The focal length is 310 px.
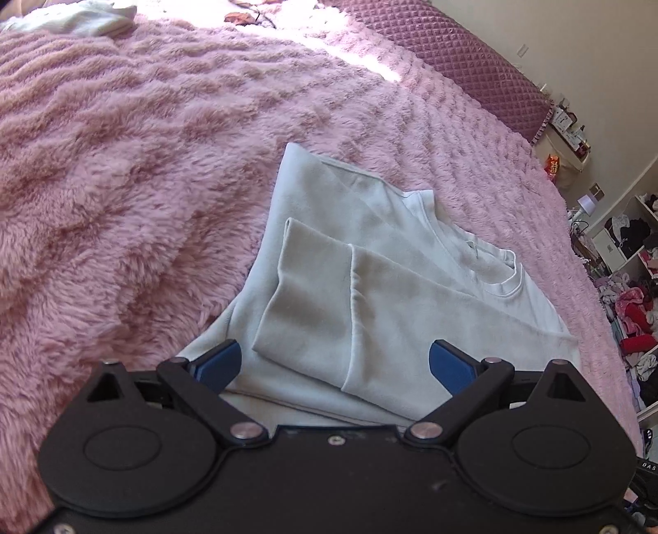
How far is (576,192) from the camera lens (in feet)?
6.11

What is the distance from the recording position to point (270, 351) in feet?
0.52

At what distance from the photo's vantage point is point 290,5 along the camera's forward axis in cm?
97.6

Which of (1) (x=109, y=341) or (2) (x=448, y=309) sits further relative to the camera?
(2) (x=448, y=309)

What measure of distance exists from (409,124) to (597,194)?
2377 mm

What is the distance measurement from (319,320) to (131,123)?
235 millimetres

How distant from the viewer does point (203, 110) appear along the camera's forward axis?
26.5cm

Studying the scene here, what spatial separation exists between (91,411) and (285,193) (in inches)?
8.36

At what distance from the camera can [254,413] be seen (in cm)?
13.9

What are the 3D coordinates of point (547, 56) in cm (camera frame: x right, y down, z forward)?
(142.5, -144.1, 133.1)

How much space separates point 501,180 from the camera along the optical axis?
2.985ft

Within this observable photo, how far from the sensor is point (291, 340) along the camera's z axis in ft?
0.56

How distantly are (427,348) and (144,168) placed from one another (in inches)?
10.14

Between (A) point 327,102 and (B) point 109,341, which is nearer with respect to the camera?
(B) point 109,341

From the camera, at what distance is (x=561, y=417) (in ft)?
0.18

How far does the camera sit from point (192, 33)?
0.44 meters

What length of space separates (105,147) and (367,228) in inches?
9.46

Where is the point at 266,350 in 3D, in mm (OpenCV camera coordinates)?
(-38, 43, 159)

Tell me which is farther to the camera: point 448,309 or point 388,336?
point 448,309

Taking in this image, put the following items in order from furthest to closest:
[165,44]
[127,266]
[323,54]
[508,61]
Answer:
[508,61] > [323,54] > [165,44] > [127,266]

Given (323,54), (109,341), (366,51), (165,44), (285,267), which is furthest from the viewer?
(366,51)

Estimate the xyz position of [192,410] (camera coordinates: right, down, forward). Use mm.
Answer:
(-36, 36, 66)

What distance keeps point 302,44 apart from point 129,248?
0.90 metres
